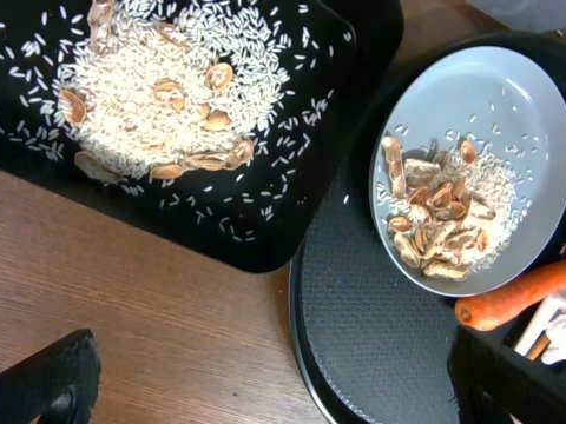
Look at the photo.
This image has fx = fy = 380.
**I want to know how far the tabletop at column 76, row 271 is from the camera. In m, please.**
0.235 meters

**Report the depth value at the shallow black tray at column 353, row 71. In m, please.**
0.266 meters

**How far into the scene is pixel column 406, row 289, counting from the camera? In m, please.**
0.308 meters

